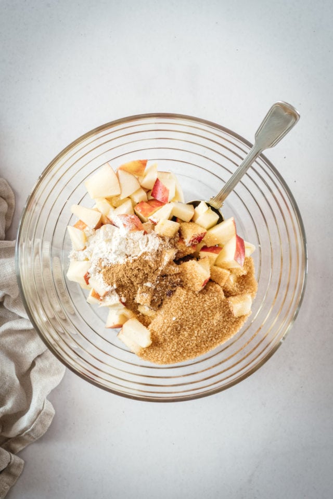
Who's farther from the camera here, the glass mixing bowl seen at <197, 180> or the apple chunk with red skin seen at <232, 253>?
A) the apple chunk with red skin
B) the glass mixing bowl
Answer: B
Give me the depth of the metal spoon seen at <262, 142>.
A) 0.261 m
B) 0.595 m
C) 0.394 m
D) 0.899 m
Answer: C
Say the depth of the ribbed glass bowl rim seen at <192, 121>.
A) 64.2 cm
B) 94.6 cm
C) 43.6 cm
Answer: C
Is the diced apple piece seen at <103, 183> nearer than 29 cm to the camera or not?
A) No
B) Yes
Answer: A
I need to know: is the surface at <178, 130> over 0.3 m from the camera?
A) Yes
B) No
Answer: A
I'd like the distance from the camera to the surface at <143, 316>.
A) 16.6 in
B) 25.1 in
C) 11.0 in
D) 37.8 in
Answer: A
